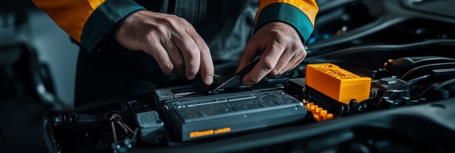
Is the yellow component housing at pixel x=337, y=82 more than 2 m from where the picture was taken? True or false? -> False.
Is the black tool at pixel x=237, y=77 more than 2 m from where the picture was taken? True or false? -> False.
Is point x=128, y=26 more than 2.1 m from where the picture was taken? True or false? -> False.
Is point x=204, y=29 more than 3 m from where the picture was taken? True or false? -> False.
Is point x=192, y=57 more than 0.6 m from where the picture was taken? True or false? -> True.
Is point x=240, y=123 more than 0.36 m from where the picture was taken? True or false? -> True.
